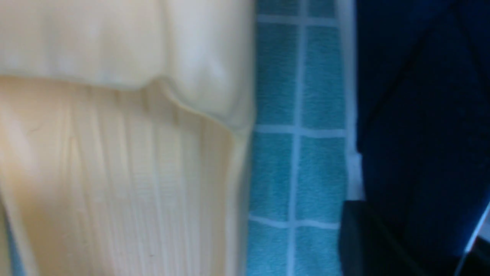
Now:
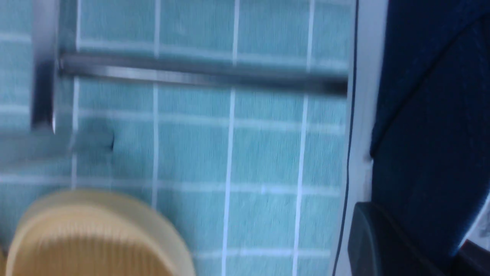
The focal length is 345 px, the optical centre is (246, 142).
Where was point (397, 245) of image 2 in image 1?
on the gripper
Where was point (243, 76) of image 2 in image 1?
out of view
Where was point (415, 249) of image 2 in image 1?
on the gripper
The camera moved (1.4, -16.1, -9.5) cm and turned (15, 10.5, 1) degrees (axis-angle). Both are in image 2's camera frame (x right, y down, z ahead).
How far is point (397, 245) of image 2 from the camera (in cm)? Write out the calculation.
In image 1: it moves with the camera, so can't triangulate
Depth: about 9.1 cm
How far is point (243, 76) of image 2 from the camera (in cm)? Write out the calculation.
In image 1: out of view, so can't triangulate
Depth: about 22.4 cm
